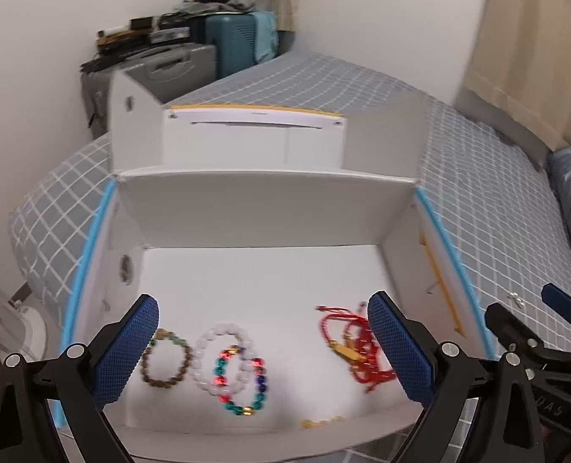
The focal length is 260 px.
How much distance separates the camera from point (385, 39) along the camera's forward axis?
875 millimetres

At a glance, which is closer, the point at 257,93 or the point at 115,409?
the point at 115,409

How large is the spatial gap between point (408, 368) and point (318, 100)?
0.832 meters

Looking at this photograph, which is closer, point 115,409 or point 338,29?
point 115,409

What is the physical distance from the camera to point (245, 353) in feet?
0.795

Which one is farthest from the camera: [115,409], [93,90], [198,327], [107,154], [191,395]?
[93,90]

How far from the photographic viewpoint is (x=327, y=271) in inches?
12.81

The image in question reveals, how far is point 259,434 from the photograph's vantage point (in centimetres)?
19.2

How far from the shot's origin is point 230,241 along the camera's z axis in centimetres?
31.3

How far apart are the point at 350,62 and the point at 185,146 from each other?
1.016 m

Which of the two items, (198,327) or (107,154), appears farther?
(107,154)

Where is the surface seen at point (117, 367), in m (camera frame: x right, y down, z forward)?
(-0.056, 0.047, 0.066)

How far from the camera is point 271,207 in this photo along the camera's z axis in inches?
10.95

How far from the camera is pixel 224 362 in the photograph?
23.2 cm

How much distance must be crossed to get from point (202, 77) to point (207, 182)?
0.762 metres

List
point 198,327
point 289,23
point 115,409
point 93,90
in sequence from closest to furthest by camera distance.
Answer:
point 115,409
point 198,327
point 93,90
point 289,23

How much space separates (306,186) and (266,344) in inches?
6.68

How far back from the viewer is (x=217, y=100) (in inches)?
26.13

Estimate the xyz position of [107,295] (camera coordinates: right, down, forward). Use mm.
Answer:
(-155, 58, 186)

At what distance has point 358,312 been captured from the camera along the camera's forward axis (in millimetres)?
295

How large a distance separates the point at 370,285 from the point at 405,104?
24.5 centimetres

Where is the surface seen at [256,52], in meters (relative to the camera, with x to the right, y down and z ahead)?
(-0.109, -0.765, 0.920)

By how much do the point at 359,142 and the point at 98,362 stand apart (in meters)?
0.458
